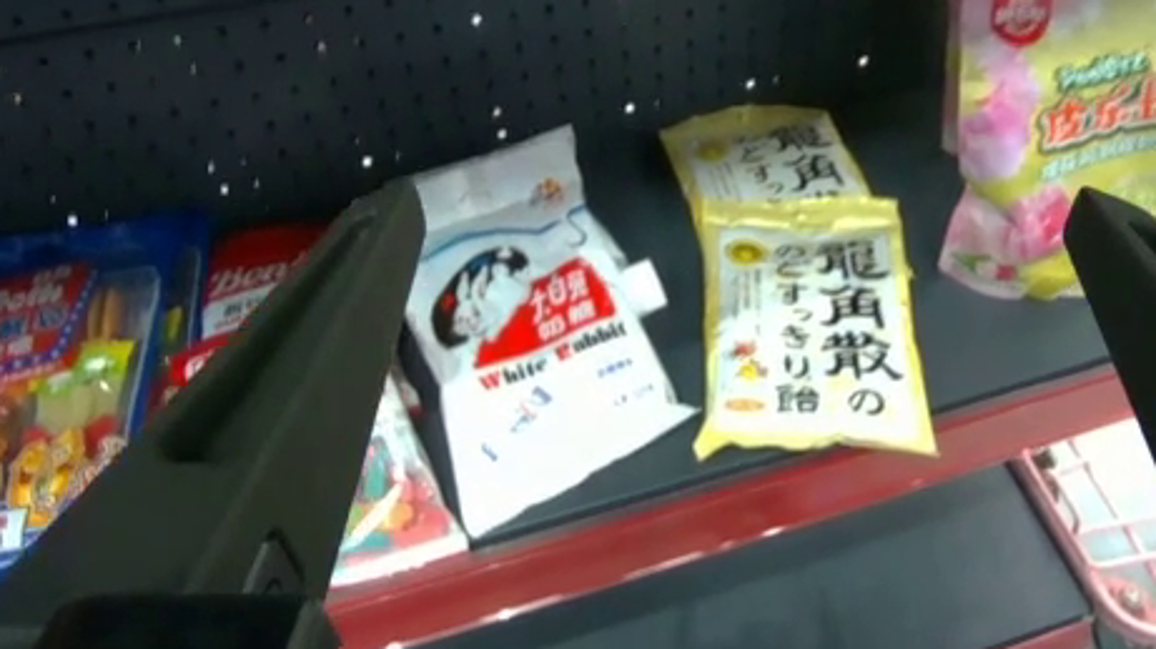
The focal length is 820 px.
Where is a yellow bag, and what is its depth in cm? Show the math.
Position in the image: (816, 372)
Edges: (707, 328), (912, 326)
Apparent size = √((912 - 707)² + (328 - 326)²) = 205 px
Real size ≈ 12.3 cm
Distance from the camera = focal length × real size / apparent size = 820 × 12.3 / 205 = 49.2 cm
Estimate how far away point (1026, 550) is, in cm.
80.0
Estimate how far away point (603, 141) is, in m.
0.631
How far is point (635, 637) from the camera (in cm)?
75.4
